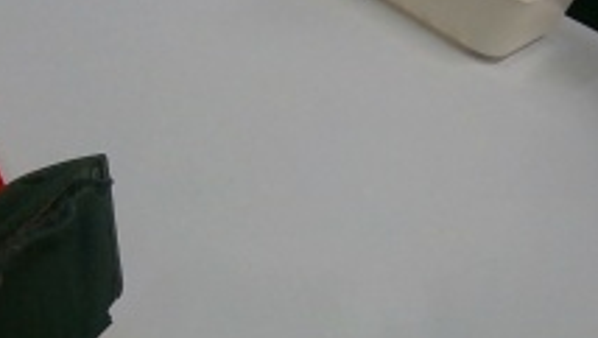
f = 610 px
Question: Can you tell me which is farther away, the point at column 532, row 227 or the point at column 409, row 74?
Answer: point at column 409, row 74

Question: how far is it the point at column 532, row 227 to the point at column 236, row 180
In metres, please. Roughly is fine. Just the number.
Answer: 0.14

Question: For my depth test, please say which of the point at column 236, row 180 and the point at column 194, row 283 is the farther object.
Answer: point at column 236, row 180

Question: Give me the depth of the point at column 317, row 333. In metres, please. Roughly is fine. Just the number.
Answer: 0.21

